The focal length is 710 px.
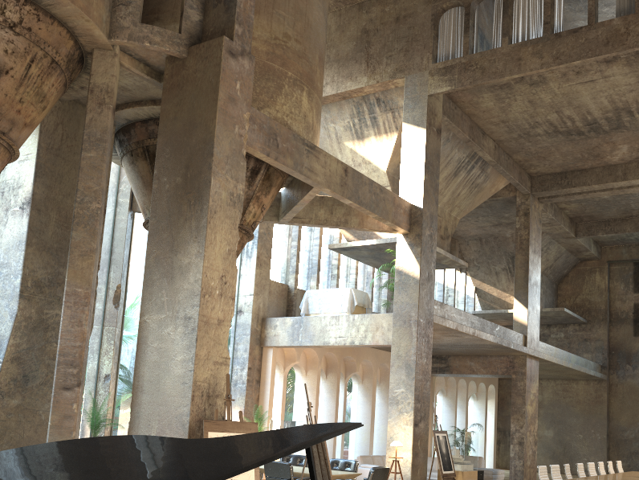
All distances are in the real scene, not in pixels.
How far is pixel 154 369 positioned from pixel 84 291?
134 cm

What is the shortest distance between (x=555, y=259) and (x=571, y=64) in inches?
586

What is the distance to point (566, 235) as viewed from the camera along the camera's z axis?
2573cm

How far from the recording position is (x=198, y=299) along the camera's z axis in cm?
874

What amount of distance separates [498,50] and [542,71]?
127 centimetres

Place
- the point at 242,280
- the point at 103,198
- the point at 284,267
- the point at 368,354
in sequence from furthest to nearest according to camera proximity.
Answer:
the point at 284,267 > the point at 368,354 > the point at 242,280 > the point at 103,198

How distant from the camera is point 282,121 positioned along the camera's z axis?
39.7ft

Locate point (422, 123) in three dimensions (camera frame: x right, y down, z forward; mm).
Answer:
(2268, -2528, 15763)

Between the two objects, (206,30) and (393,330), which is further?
(393,330)

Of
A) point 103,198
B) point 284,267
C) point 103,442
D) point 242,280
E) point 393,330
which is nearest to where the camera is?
point 103,442

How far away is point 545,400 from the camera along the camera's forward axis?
94.1ft

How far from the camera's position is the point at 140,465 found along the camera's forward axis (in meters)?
1.99

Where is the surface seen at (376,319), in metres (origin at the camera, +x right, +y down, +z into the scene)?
(1.27, 1.78, 15.67)

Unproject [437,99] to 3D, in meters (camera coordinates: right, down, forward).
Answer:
(2.68, -3.14, 16.25)

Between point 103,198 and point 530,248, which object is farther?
point 530,248

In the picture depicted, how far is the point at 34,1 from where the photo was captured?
892 centimetres

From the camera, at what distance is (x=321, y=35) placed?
13451 mm

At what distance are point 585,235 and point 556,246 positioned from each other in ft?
4.80

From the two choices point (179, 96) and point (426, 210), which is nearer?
point (179, 96)

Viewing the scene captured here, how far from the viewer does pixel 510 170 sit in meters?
20.4

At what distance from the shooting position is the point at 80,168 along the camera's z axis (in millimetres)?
9479

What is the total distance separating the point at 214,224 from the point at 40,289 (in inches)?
141

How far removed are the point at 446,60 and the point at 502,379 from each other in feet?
59.3
